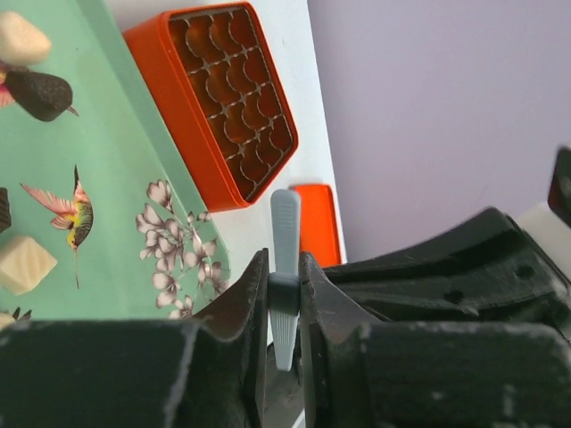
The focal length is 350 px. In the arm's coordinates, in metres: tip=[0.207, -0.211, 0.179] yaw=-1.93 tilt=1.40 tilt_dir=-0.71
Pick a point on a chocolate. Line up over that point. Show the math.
Chocolate: pixel (45, 94)
Where the gripper would land: (284, 257)
Error right in the picture ≈ -0.036 m
Error up in the picture ≈ 0.113 m
Picture right, in the arm's axes = (cos(yaw), sin(yaw)) = (cos(-1.93), sin(-1.93)) = (-0.352, -0.936)
Picture up, in the arm's axes = (-sin(yaw), cos(yaw)) = (0.936, -0.352)
Move = error right × picture right + error up × picture up = -0.036 × (-0.352, -0.936) + 0.113 × (0.936, -0.352) = (0.118, -0.006) m
New position = tip + move = (0.207, -0.211) + (0.118, -0.006) = (0.325, -0.217) m
Distance to move = √(0.118² + (-0.006)²) = 0.118 m
Already lined up (within 0.02 m)? 0.118 ≥ 0.02, so no
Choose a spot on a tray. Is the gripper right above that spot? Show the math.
Tray: pixel (152, 262)
Where the gripper would land: (284, 257)
Error right in the picture ≈ 0.078 m (as if seen from straight overhead; perspective puts the point's pixel left of the landing spot)
Error up in the picture ≈ 0.024 m
Picture right, in the arm's axes = (cos(yaw), sin(yaw)) = (cos(-1.93), sin(-1.93)) = (-0.352, -0.936)
Picture up, in the arm's axes = (-sin(yaw), cos(yaw)) = (0.936, -0.352)
Move = error right × picture right + error up × picture up = 0.078 × (-0.352, -0.936) + 0.024 × (0.936, -0.352) = (-0.005, -0.081) m
New position = tip + move = (0.207, -0.211) + (-0.005, -0.081) = (0.202, -0.292) m
Distance to move = √((-0.005)² + (-0.081)²) = 0.081 m
Lined up (within 0.02 m)? 0.081 ≥ 0.02, so no
